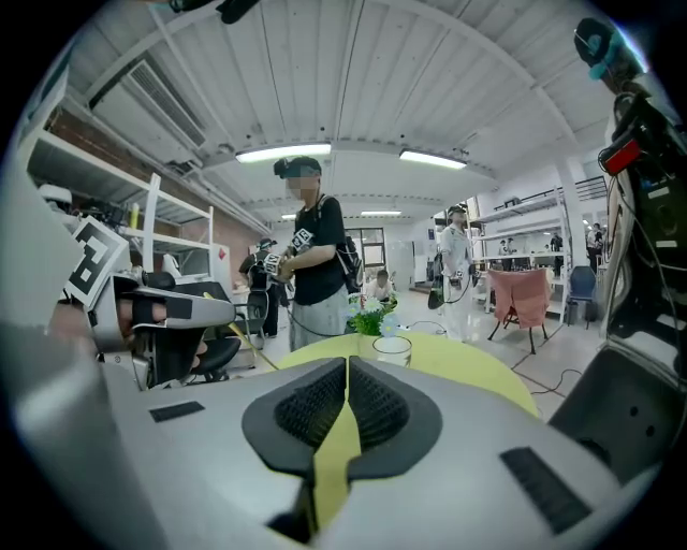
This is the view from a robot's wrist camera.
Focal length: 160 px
distance camera to pixel column 423, row 263 = 18 ft
viewer distance to pixel column 224, row 198 = 9 ft
closer to camera (pixel column 231, row 232 vs pixel column 229, row 271) = pixel column 229, row 271
viewer distance to pixel column 344, row 132 = 7 ft
far object pixel column 319, row 198 vs pixel column 410, row 326 = pixel column 410, row 326
